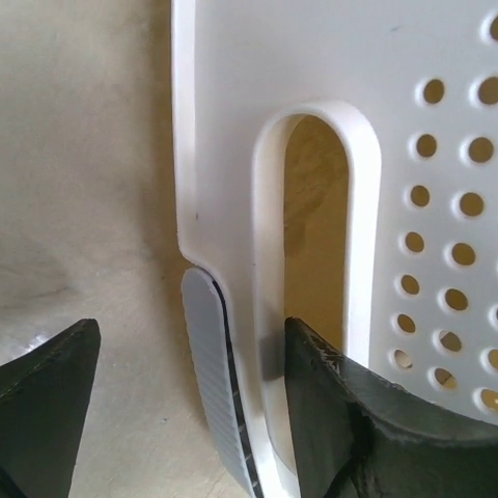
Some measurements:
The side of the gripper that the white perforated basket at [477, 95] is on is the right.
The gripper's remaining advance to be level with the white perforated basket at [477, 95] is 0.8 cm.
